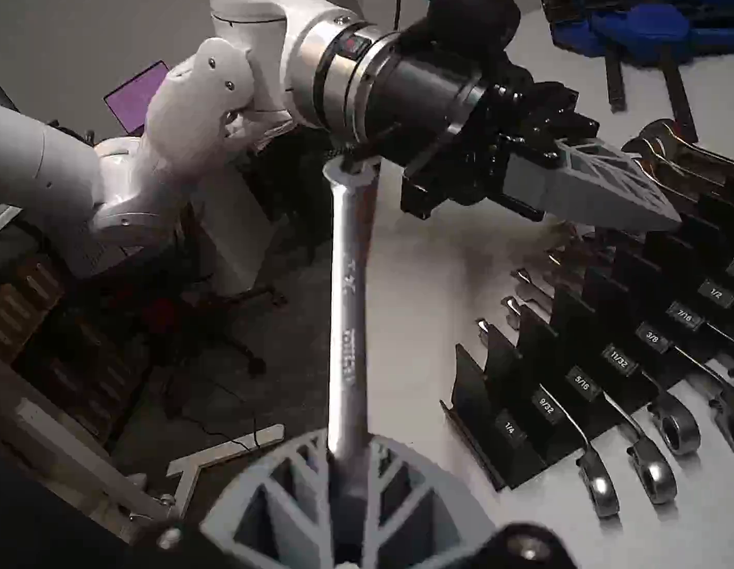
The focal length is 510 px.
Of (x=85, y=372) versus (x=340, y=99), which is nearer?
(x=340, y=99)

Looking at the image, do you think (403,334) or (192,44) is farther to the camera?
(192,44)

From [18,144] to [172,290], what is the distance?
1434 mm

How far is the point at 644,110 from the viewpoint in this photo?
1.306ft

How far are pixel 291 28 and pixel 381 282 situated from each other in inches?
7.19

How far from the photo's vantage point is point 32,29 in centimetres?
225.1

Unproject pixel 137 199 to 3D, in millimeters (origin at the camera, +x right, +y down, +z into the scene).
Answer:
(-222, -84, 473)

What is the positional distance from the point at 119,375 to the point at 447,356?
6.971 feet

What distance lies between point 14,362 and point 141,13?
1.660 meters

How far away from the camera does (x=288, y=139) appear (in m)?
2.155

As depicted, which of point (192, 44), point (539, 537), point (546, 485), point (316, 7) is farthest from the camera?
point (192, 44)

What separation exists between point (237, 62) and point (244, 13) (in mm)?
33

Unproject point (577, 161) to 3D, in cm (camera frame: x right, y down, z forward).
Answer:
(10.3, -6.1, 24.3)

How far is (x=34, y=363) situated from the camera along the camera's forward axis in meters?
1.735

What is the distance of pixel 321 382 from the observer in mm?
1677

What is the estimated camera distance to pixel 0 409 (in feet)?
3.601

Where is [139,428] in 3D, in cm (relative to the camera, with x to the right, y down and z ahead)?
(-91.6, 57.6, 192.9)

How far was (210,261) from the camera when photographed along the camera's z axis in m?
2.292

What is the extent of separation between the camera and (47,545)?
0.354 m

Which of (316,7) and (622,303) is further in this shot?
(316,7)

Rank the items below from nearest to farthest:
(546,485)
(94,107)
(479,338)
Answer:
(546,485) → (479,338) → (94,107)

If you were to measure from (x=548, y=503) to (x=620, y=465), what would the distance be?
3.4 cm

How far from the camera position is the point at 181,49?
2.303 m
